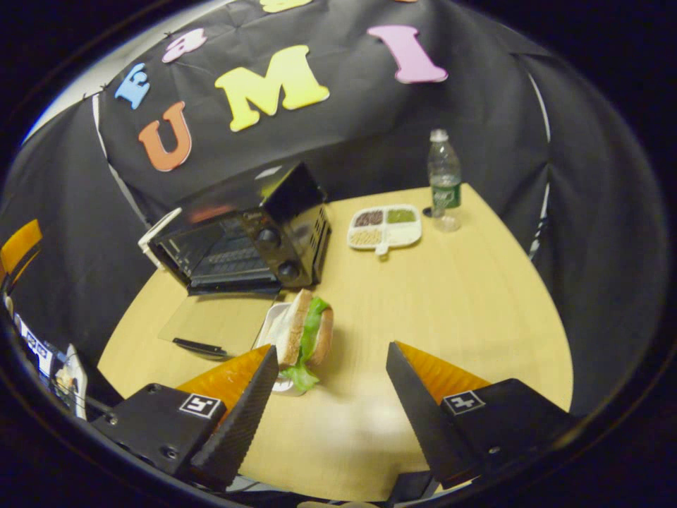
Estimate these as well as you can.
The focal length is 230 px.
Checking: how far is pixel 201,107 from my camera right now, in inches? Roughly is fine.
approx. 20 inches
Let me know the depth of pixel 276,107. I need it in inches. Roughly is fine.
approx. 21 inches
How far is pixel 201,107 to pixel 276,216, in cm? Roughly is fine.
approx. 66 centimetres
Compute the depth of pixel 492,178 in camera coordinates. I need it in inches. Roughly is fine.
approx. 22 inches
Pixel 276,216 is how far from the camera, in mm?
approx. 306 millimetres
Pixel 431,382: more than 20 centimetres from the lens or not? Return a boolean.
false
